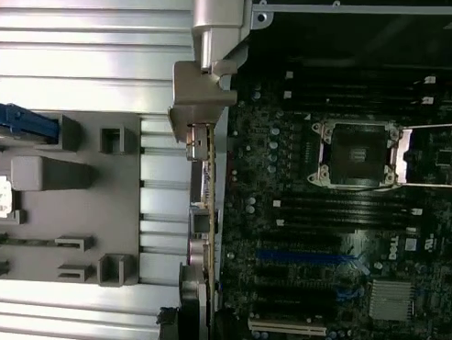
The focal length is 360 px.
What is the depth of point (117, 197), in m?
0.435
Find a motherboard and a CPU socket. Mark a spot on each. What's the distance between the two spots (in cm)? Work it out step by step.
Motherboard: pixel (347, 232), depth ≈ 39.9 cm
CPU socket: pixel (357, 150), depth ≈ 39.0 cm
Difference across the image ≈ 8.9 cm
Depth difference = 39.9 − 39.0 = 0.9 cm
Distance = √(difference across the image² + depth difference²) = √(8.9² + 0.9²) = 8.9 cm
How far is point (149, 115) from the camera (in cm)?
42.9
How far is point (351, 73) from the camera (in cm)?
38.4
